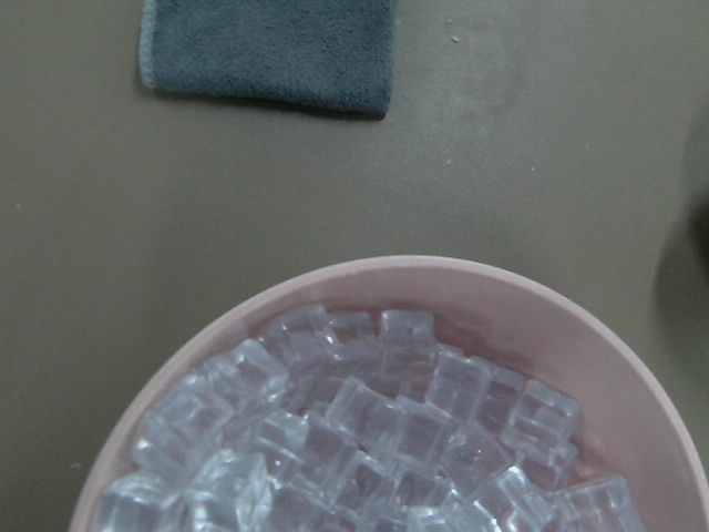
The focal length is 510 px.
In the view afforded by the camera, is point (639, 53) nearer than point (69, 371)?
No

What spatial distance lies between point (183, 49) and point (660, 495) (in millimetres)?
276

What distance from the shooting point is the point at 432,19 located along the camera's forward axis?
11.00 inches

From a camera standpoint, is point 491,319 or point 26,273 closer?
point 491,319

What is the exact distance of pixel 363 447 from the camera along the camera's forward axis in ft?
0.66

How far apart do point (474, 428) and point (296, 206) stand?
13.4 cm

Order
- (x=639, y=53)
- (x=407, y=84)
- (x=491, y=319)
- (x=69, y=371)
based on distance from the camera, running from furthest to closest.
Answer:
(x=639, y=53)
(x=407, y=84)
(x=69, y=371)
(x=491, y=319)

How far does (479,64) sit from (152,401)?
23.5 cm

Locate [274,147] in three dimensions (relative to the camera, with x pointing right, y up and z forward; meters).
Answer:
(-0.041, 0.059, 0.260)

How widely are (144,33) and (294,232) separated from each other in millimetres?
118

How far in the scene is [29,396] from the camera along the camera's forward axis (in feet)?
0.77

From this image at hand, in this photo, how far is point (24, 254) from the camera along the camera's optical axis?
0.24 meters

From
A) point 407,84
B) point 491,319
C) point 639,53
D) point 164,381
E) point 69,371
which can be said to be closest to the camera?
point 164,381

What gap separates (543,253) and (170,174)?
0.645 ft

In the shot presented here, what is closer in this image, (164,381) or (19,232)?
(164,381)

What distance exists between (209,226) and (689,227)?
26.2cm

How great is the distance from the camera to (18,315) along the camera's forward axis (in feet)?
0.78

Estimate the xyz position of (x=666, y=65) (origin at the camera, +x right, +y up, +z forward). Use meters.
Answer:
(0.181, 0.115, 0.297)

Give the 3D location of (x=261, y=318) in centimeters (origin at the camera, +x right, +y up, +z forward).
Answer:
(-3.3, -1.9, 18.1)

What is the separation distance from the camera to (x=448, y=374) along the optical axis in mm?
208

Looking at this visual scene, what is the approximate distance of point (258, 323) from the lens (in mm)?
183

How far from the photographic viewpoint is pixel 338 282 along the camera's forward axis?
172mm

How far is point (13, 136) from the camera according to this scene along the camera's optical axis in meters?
0.24
